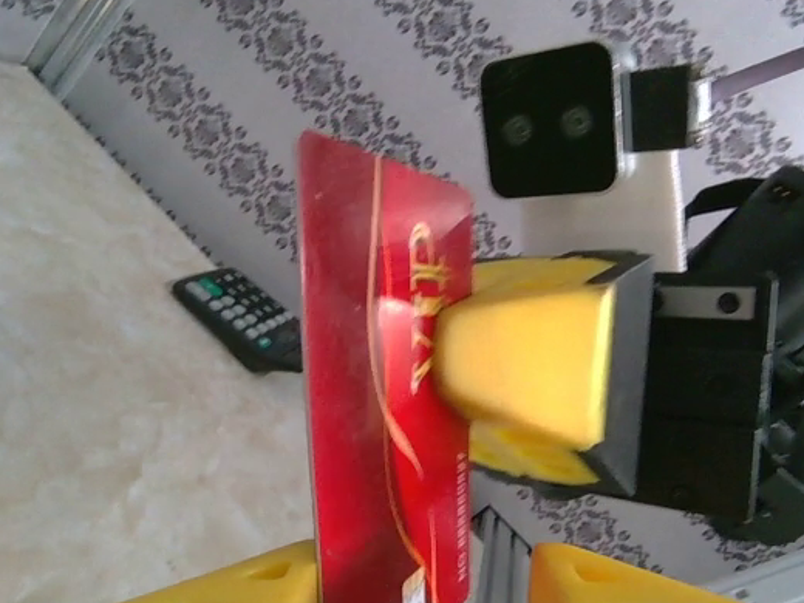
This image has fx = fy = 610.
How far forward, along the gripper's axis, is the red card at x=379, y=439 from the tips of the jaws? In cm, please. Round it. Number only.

1

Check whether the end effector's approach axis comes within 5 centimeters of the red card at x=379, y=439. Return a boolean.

true

